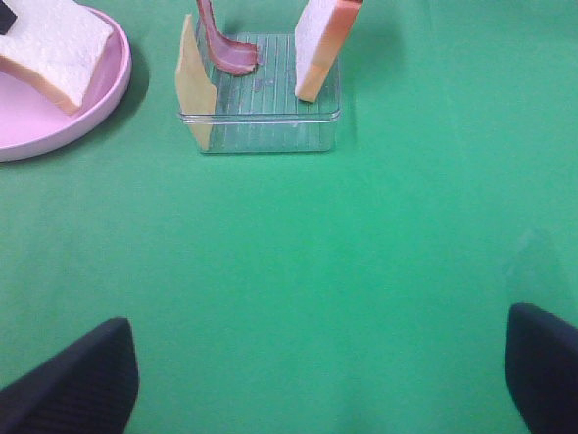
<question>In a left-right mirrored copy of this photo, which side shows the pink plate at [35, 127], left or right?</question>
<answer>Right.</answer>
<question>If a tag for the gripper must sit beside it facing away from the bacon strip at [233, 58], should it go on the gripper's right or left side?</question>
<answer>Right.</answer>
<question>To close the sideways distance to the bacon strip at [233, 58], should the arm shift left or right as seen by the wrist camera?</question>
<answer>Left.</answer>
